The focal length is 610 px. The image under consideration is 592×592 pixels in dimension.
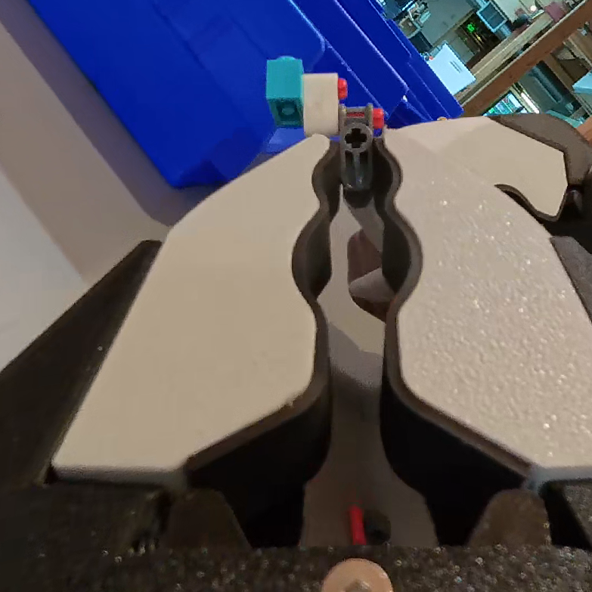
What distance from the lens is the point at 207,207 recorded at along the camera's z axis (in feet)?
0.339

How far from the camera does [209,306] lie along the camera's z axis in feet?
0.284

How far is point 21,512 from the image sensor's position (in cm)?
6.8

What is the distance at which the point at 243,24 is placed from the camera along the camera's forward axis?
249 mm

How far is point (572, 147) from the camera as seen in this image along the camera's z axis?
0.207m

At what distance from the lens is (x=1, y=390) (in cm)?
7.9

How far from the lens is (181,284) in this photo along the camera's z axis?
90 mm
